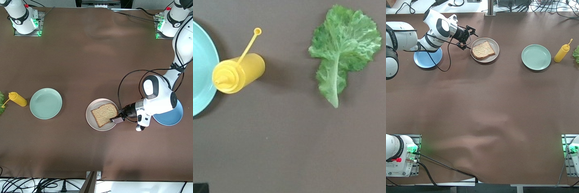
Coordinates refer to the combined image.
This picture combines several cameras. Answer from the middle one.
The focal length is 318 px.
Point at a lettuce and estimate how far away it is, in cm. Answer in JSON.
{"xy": [344, 47], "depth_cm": 55.0}
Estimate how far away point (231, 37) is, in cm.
57.7
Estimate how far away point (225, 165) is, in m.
0.61
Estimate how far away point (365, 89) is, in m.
0.58
